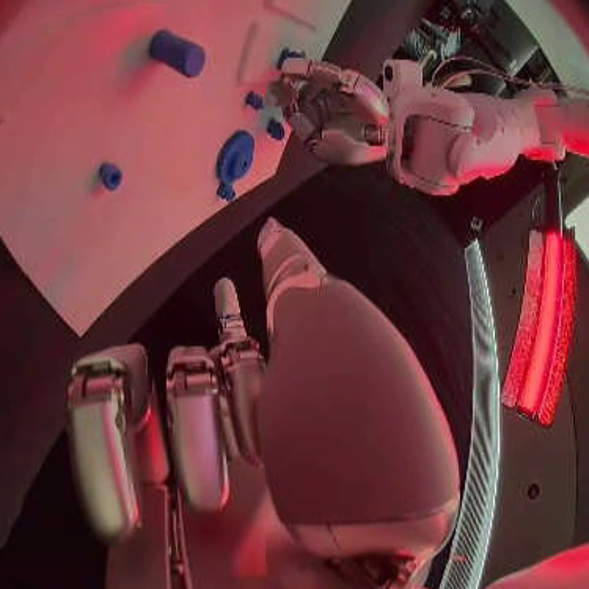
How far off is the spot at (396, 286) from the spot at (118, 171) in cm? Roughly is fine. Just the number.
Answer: 130
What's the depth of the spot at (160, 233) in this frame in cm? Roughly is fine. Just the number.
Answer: 22
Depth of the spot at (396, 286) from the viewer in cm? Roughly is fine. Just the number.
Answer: 118
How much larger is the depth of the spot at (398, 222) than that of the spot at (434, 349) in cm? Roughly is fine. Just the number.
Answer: 38
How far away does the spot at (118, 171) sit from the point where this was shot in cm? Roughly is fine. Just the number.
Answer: 10
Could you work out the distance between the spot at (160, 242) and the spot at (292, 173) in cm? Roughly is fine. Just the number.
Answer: 38
